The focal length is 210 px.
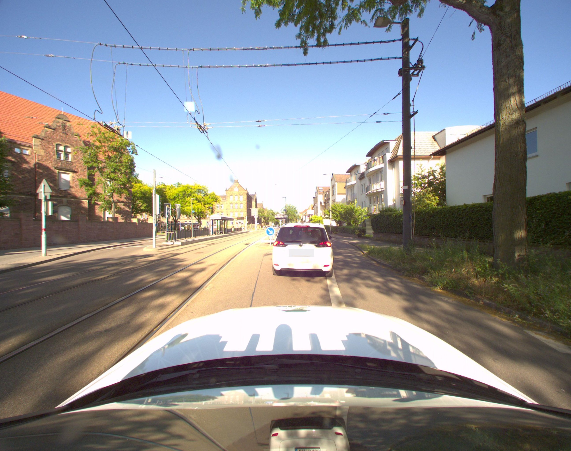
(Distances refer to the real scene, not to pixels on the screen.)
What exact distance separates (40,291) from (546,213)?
14316 millimetres

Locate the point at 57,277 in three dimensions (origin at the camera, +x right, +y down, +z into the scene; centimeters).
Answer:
(-757, 172, 696)

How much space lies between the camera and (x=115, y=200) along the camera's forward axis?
120 feet

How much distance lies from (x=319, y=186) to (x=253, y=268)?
210 ft

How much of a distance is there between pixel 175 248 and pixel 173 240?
2107 mm

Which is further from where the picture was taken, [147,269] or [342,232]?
[342,232]

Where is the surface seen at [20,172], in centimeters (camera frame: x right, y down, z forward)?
(-3464, -656, 2755)

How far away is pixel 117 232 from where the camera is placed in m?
25.6

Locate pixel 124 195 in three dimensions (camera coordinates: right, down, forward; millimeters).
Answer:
(-29105, -5105, 37772)

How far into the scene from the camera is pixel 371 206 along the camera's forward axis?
90.4 feet

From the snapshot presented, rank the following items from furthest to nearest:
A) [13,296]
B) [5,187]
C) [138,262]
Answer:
1. [5,187]
2. [138,262]
3. [13,296]

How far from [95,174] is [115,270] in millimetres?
37062

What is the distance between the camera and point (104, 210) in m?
33.2

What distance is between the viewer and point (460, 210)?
31.8 feet

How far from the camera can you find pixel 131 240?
980 inches

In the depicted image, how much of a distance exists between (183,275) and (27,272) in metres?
6.39

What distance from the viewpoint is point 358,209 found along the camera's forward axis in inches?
1144

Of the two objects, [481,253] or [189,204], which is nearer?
[481,253]

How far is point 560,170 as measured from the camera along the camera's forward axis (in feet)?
32.8

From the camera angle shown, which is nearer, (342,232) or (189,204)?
(342,232)

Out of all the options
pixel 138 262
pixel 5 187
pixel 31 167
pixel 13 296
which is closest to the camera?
pixel 13 296

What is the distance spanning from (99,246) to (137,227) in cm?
1407

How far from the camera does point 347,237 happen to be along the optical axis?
24.5 metres
